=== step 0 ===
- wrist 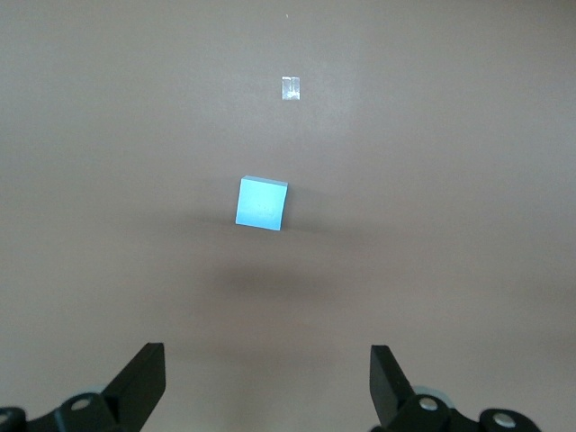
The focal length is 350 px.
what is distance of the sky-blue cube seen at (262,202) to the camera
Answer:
45.6 cm
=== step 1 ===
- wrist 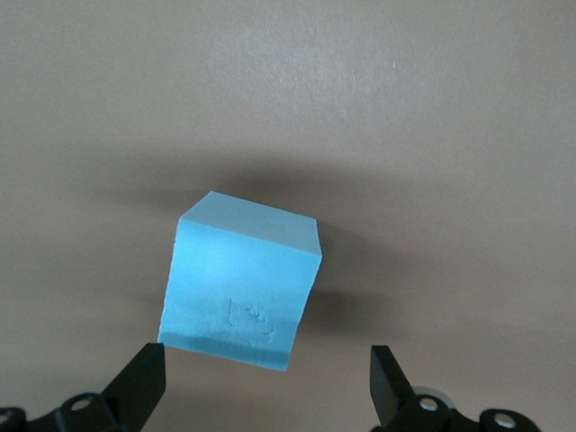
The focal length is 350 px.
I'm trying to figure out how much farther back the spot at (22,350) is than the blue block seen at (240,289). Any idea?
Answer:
7.9 cm
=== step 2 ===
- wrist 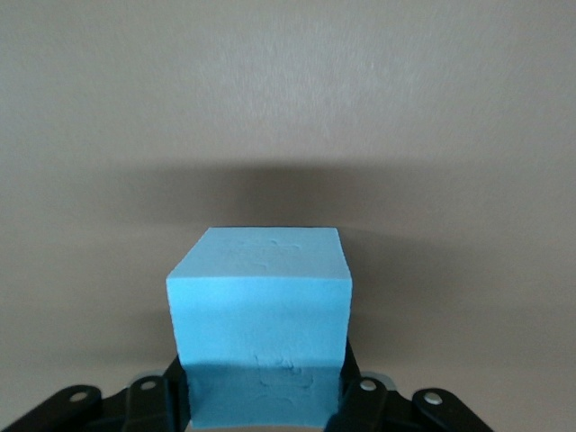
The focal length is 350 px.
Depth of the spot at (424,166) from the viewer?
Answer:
16.5 cm
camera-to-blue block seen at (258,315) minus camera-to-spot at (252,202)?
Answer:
-4.5 cm
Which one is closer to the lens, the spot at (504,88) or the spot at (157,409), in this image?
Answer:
The spot at (157,409)
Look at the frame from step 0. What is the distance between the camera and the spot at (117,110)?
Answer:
48.5 cm
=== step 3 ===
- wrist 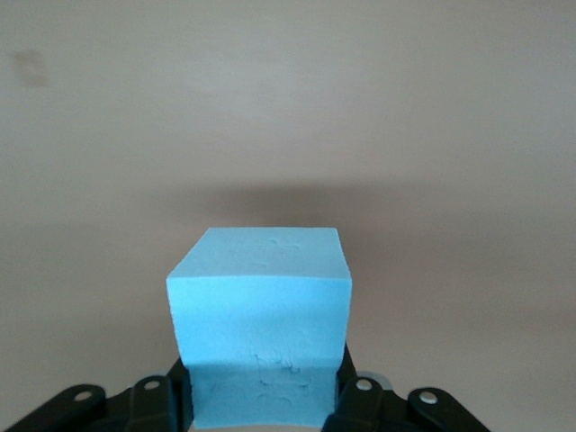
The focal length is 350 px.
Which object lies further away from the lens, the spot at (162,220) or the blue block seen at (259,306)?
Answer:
The spot at (162,220)
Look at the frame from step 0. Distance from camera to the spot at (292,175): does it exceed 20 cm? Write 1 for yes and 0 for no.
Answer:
1
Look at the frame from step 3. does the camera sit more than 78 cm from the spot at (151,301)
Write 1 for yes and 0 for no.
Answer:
0
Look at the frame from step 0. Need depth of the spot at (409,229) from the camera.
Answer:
52.9 cm
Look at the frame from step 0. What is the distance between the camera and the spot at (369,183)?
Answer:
51.4 cm
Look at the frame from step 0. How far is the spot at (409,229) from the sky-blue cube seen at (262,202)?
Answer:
23.3 cm
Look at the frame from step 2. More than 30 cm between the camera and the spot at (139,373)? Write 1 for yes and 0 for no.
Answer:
0
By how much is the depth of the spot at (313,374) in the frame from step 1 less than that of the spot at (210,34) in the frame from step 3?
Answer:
6.7 cm
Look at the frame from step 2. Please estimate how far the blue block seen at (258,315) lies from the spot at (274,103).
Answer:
9.4 cm
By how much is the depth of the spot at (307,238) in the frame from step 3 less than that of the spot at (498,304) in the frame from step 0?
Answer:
39.8 cm
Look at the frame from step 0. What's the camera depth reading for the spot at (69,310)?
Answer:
54.1 cm
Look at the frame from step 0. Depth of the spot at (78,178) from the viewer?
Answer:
50.2 cm
